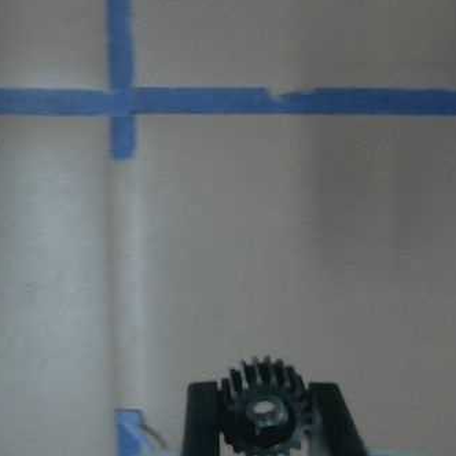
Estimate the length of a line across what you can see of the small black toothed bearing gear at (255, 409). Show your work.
Real size ≈ 1.9 cm
Opposite edges: (223, 412), (309, 406)
Size in pixels = √((309 − 223)² + (412 − 406)²) = 86 px
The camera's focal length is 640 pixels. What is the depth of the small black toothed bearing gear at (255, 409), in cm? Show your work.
Depth = focal length × real size ÷ size in pixels = 640 × 1.9 ÷ 86 = 14.1 cm
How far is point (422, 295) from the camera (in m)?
0.250
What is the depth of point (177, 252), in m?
0.248
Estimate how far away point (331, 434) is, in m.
0.127
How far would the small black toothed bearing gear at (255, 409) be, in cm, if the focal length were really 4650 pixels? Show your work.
Depth = focal length × real size ÷ size in pixels = 4650 × 1.9 ÷ 86 = 102.7 cm
